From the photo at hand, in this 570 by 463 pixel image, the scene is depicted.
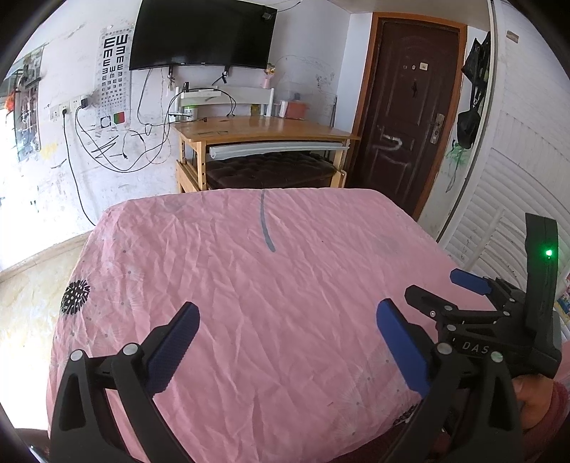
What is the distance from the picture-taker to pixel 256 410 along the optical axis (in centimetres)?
12.4

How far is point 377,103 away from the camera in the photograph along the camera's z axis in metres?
1.592

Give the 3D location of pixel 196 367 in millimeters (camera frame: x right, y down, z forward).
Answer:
(-71, 99, 142)

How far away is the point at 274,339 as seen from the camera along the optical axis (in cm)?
17.6

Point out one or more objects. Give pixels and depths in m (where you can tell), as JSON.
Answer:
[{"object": "wall TV", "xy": [203, 34]}, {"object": "wooden desk", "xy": [264, 134], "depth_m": 0.989}, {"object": "wrinkled pink cloth", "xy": [249, 270], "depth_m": 0.238}, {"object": "brown door", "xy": [410, 107], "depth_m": 1.358}, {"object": "dark cushioned stool", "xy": [267, 170], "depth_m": 1.228}]

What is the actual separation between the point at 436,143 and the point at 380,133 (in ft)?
1.835

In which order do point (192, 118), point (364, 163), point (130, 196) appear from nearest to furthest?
point (192, 118) < point (130, 196) < point (364, 163)

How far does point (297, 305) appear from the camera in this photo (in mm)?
209

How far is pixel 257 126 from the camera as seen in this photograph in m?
1.115

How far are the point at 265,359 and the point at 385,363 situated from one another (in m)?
0.108

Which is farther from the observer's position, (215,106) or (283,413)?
(215,106)

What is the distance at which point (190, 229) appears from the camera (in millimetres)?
278

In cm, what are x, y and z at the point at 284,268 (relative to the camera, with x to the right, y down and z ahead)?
(-0.2, 2.9, 24.9)

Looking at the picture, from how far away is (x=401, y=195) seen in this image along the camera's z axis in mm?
1738

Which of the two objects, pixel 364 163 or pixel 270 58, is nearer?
pixel 270 58

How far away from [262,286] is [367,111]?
2.122m

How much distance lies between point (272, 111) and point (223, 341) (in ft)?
5.857

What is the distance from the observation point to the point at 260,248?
0.272 m
